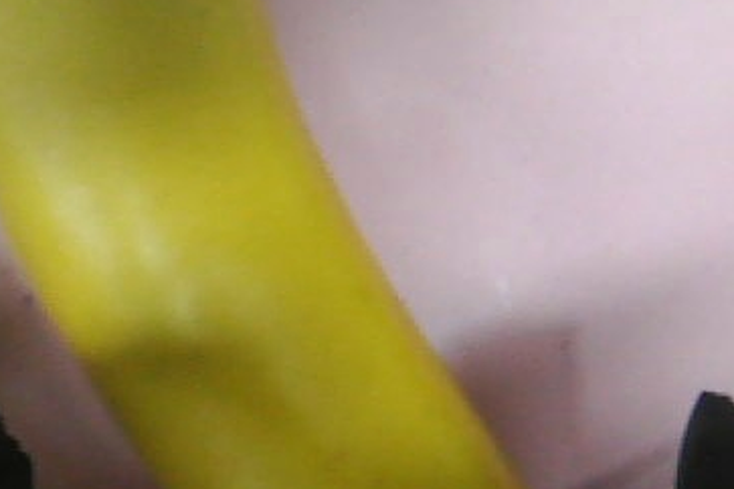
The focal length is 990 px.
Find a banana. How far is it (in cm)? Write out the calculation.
Position in the image: (201, 263)
Opposite edges: (91, 374), (367, 249)
Span in the image = √((367 − 91)² + (374 − 249)²) = 303 px
Physical span ≈ 3.6 cm
Depth = focal length × physical span / span in the image = 990 × 3.6 / 303 = 11.8 cm
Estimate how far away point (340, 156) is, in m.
0.15
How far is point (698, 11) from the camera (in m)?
0.16
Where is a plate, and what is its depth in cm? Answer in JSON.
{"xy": [668, 116], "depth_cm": 16.2}
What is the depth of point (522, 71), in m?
0.16
